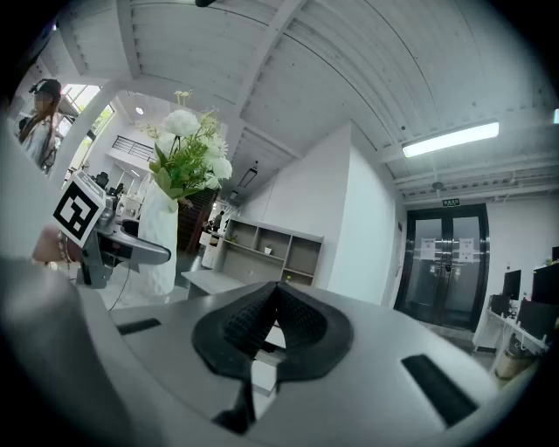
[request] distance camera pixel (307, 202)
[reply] 1.59 m.
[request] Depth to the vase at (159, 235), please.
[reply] 0.17 m.
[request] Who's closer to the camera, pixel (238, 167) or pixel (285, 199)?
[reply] Pixel (285, 199).
